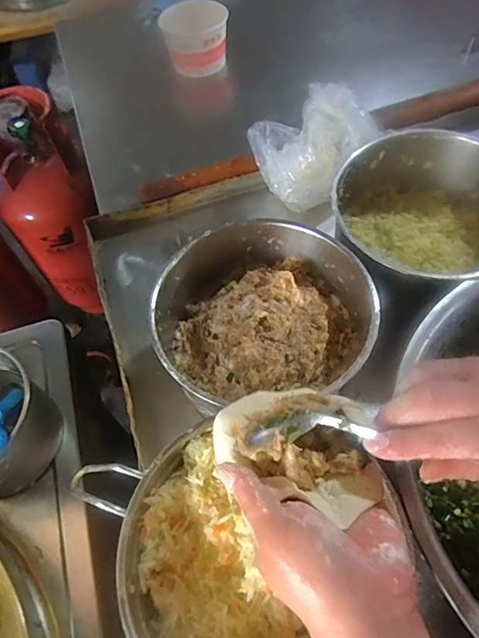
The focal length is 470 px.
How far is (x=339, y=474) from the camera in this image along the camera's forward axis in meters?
0.296

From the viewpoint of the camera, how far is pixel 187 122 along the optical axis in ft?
2.825

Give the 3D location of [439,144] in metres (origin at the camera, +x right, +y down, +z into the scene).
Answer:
(0.240, -0.210, 0.555)

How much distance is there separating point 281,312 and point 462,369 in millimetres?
210

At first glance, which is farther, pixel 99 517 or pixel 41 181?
pixel 41 181

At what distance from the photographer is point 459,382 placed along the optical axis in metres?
0.287

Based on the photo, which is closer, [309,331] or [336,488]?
[336,488]

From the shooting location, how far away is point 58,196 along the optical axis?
111.6 centimetres

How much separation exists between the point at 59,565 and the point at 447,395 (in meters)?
0.481

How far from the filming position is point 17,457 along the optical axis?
510 millimetres

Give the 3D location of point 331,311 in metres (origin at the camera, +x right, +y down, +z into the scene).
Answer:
(0.103, -0.009, 0.520)

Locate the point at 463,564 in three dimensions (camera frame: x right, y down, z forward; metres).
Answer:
(0.180, 0.197, 0.376)

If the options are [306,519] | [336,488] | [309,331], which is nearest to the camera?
[306,519]

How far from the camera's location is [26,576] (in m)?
0.492

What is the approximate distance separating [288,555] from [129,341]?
36.4cm

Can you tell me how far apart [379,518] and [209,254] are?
323 millimetres

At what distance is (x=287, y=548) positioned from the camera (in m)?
0.250

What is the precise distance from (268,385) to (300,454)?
15.8 cm

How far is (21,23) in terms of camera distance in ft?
5.559

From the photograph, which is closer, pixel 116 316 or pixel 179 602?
pixel 179 602

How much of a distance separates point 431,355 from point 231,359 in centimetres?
18.9

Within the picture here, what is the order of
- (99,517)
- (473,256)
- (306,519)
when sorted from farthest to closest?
1. (99,517)
2. (473,256)
3. (306,519)

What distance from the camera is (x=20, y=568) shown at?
0.496m
